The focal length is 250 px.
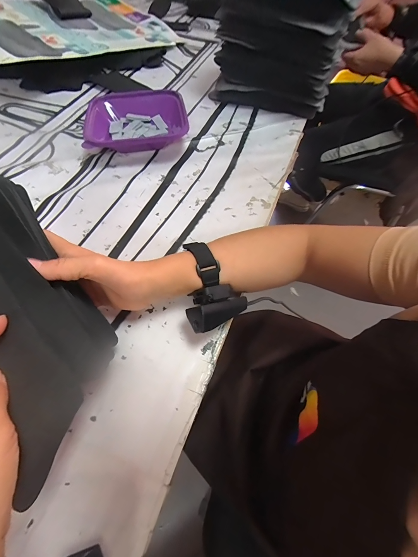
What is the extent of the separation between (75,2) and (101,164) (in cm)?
57.3

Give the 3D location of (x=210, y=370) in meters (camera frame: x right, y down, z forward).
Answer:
(0.002, 0.105, 0.289)

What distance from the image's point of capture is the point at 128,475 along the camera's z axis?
9.34 inches

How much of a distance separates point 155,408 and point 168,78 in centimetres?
72.2

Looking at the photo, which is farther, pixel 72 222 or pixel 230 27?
pixel 230 27

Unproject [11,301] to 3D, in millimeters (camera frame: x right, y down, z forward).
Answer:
(-165, 19, 211)

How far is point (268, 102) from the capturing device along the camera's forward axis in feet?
1.733

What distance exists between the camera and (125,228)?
391 millimetres

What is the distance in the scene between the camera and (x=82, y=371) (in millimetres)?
227

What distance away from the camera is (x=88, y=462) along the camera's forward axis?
9.52 inches

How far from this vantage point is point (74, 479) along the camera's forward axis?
0.237m

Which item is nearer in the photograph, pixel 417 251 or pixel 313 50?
pixel 417 251

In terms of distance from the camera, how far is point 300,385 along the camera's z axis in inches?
14.24

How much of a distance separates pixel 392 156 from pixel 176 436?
39.90 inches

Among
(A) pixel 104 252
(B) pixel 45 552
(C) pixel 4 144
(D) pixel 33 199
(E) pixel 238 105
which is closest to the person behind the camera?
(B) pixel 45 552

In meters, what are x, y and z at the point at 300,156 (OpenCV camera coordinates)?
(0.314, -0.419, 0.868)

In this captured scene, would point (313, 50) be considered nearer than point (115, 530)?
No

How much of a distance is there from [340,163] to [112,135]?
2.507 ft

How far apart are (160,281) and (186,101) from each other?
0.491 m

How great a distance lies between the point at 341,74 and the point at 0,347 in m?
1.230

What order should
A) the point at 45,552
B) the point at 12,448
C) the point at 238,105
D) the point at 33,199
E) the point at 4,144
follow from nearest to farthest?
the point at 12,448
the point at 45,552
the point at 33,199
the point at 4,144
the point at 238,105

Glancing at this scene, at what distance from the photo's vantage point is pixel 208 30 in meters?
0.721

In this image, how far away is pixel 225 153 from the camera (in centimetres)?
48.3
